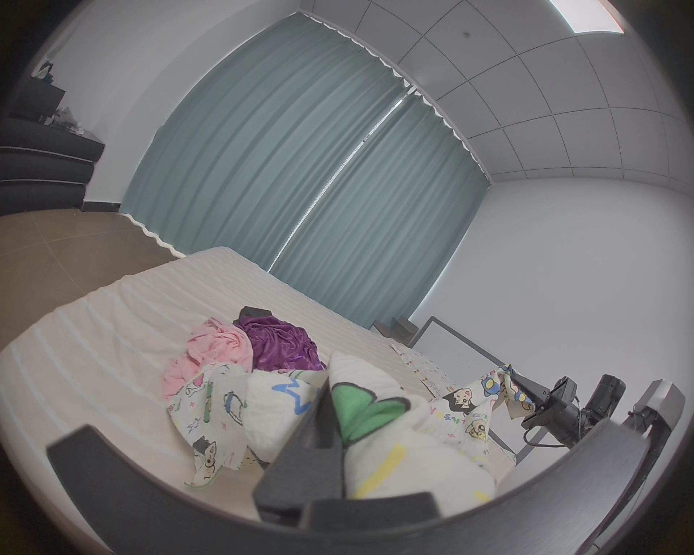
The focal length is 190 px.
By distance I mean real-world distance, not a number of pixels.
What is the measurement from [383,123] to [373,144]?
276 mm

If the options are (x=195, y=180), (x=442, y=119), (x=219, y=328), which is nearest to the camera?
(x=219, y=328)

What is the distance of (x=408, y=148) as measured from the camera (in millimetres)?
1629

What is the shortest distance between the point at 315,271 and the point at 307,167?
0.93 m

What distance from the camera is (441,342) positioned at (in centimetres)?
161.9

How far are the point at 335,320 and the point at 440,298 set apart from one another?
128.4 cm

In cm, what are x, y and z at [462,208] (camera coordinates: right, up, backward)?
(144.4, 85.6, -199.2)

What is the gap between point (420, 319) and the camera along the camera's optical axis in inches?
79.36

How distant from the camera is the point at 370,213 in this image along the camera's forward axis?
1.71m

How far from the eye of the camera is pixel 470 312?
5.091 feet

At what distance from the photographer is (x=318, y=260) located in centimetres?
168.8

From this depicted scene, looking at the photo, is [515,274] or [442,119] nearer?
[515,274]

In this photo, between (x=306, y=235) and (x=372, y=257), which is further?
(x=372, y=257)

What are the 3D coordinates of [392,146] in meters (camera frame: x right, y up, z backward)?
(0.461, 1.291, -1.584)

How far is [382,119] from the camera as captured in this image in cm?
148.0

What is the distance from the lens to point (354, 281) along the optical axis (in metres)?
1.84

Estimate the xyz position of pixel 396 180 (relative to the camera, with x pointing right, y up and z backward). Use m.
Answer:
(0.505, 0.959, -1.690)

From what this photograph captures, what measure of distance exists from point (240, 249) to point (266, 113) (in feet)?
4.02

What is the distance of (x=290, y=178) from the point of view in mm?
1436

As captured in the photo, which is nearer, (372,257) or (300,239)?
(300,239)

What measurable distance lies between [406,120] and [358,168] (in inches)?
32.50

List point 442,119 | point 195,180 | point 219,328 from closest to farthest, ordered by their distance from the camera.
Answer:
1. point 219,328
2. point 195,180
3. point 442,119

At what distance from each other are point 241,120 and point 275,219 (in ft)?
3.15
